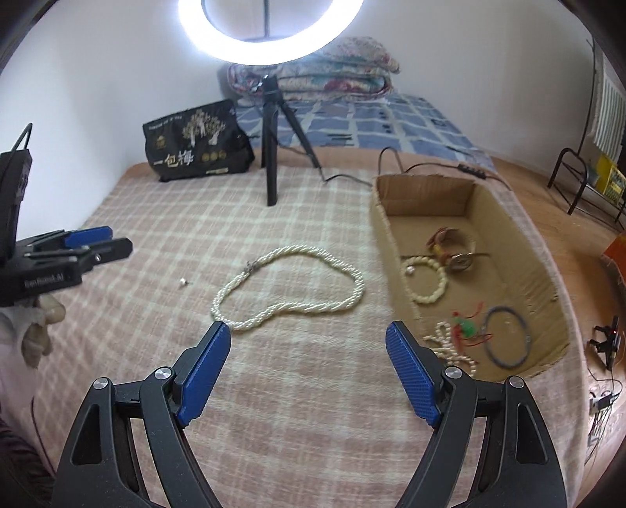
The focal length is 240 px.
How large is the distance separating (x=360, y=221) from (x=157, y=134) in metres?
0.445

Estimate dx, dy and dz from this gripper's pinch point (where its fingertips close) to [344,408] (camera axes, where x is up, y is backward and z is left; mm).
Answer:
(-83, -36, -28)

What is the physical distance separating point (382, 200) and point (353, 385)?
226 millimetres

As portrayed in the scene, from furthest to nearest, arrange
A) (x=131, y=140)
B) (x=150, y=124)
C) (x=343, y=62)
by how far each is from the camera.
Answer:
(x=343, y=62) > (x=131, y=140) > (x=150, y=124)

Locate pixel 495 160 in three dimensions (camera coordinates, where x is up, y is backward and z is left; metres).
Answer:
(0.689, -1.188, -1.296)

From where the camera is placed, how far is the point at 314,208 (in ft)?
1.105

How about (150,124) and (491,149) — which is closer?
(150,124)

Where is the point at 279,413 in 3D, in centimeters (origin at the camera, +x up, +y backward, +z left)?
(-12.5, -16.6, 2.3)

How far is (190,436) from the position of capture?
0.148 metres

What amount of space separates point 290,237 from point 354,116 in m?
0.645

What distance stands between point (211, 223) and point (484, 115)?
171.6 centimetres

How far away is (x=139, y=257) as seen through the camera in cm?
29.7

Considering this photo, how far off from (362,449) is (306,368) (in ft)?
0.283

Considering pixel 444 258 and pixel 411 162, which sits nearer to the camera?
pixel 444 258

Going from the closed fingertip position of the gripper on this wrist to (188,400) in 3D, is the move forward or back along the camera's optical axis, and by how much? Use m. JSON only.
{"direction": "back", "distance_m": 0.066}

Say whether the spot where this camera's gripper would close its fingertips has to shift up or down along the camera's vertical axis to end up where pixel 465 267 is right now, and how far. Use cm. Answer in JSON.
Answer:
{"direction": "up", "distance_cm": 2.8}

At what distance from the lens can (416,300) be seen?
0.720 feet

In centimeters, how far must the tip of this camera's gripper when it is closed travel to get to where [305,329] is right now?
9.1

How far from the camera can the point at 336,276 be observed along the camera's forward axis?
0.254 metres

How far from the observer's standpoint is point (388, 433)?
146 mm

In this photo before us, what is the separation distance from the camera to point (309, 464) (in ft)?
0.445

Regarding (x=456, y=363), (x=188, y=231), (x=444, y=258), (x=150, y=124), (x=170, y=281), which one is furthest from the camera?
(x=150, y=124)

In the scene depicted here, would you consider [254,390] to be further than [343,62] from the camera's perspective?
No

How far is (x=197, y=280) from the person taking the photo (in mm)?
263

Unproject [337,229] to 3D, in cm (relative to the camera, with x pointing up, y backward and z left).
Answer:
(3.8, -30.4, -3.7)

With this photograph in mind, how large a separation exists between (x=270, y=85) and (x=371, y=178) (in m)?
0.223

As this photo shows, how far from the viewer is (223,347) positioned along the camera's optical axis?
0.102m
